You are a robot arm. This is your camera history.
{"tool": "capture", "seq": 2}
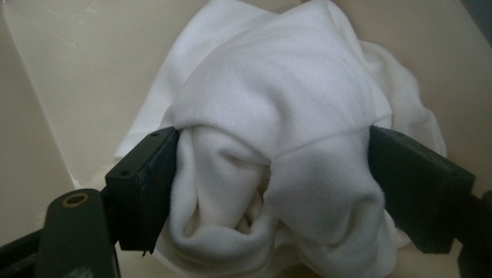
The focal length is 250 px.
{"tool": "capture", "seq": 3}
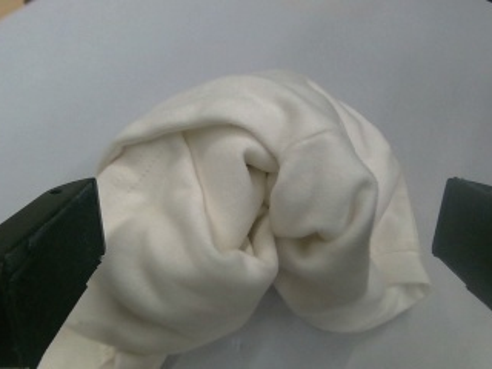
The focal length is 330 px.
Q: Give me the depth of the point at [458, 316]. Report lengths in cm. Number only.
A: 18.1
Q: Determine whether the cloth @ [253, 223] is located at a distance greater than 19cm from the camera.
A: no
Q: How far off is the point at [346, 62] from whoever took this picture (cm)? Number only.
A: 26.7
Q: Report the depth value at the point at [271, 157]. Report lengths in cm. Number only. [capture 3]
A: 9.8
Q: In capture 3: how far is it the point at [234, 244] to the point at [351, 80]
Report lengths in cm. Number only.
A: 20.6
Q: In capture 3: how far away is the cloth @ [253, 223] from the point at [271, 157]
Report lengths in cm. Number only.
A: 2.1
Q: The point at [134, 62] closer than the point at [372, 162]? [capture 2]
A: no
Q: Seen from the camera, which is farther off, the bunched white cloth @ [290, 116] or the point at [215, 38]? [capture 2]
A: point at [215, 38]
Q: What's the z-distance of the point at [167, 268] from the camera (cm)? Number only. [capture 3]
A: 9.7
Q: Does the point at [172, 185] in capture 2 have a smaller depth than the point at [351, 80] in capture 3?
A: yes
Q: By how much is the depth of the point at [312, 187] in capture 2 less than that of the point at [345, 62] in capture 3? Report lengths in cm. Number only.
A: 19.2
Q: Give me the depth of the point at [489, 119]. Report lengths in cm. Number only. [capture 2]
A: 9.8
